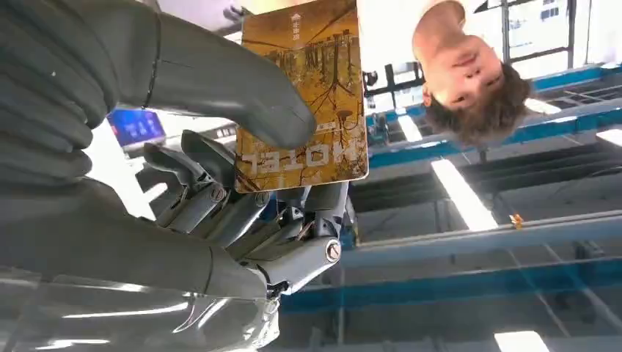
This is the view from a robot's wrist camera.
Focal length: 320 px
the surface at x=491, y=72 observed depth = 0.61 m
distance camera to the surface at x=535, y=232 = 1.99 m
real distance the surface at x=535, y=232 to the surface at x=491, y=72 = 1.83 m
